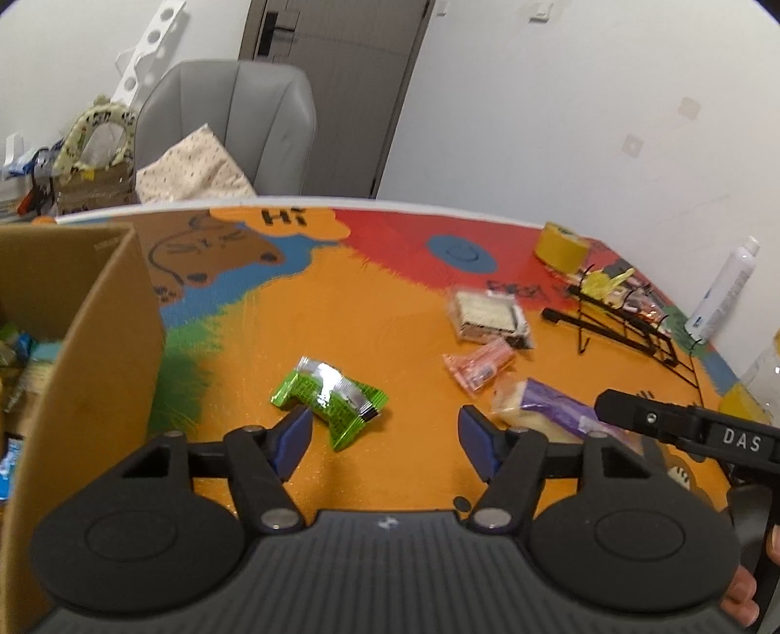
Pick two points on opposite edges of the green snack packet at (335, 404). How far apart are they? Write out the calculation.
Actual size ≈ 5.6 cm
Edge pixels: (291, 371), (365, 426)
Size in the image = sqrt((365 - 291)^2 + (426 - 371)^2) = 92 px
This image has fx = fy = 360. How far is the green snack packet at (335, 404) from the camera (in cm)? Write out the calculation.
Distance from the camera = focal length * actual size / size in the image = 360 * 5.6 / 92 = 21.9 cm
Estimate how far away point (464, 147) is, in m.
1.299
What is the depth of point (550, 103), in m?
0.889
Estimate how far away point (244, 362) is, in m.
0.236
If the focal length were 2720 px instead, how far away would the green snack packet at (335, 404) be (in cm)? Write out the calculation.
Distance from the camera = focal length * actual size / size in the image = 2720 * 5.6 / 92 = 165.6 cm
